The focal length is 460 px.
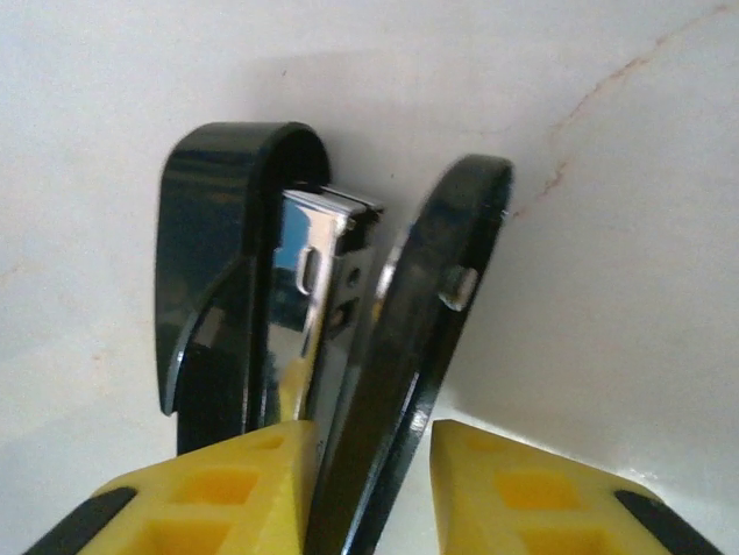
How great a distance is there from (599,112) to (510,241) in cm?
2.7

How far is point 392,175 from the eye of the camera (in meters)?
0.094

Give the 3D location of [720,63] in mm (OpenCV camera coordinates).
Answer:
(55, -33, 71)

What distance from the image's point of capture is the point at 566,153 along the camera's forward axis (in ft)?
0.268

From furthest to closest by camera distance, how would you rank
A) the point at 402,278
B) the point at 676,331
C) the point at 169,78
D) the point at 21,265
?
the point at 21,265 > the point at 169,78 > the point at 676,331 > the point at 402,278

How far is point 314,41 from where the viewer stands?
0.308ft

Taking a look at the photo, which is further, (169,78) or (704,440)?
(169,78)

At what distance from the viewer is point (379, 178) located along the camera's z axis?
96 mm

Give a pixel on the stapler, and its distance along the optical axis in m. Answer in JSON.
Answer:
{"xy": [392, 335], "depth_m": 0.062}

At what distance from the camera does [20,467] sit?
18.0 centimetres

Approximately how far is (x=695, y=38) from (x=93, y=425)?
189 mm

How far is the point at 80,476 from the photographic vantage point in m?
0.165

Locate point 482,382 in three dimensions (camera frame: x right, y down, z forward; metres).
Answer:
(0.024, 0.022, 0.098)

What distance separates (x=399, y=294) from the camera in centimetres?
6.2

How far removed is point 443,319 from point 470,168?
22 millimetres

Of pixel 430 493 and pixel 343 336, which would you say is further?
pixel 430 493

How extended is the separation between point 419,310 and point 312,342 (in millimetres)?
29

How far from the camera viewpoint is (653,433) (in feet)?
0.288
